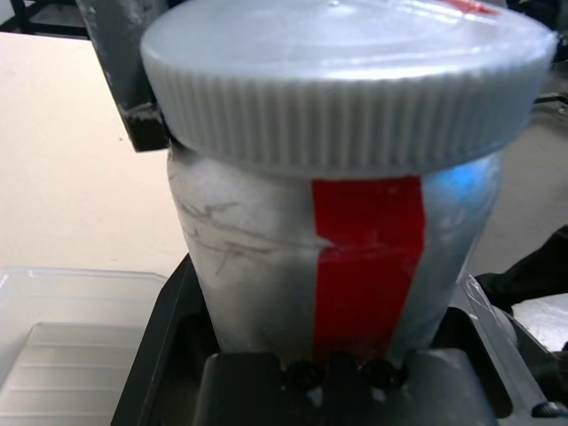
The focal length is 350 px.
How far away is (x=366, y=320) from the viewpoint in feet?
0.219

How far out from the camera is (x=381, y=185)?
5.6 centimetres

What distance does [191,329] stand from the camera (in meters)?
0.084

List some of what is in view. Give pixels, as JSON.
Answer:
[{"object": "clear box", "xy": [62, 347]}]

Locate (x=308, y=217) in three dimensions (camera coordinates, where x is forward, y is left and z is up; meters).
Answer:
(0.058, -0.004, 0.000)

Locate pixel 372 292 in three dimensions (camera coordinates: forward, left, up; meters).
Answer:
(0.063, -0.016, -0.014)

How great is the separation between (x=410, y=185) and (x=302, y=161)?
0.018m

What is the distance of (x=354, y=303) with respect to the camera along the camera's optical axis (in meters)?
0.064

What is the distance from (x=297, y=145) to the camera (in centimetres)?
5.2

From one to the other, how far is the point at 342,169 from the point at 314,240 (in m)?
0.013

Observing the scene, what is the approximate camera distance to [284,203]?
0.057m

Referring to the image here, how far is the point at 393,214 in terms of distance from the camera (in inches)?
2.25

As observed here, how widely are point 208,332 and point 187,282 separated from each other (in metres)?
0.014

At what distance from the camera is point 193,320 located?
84 mm
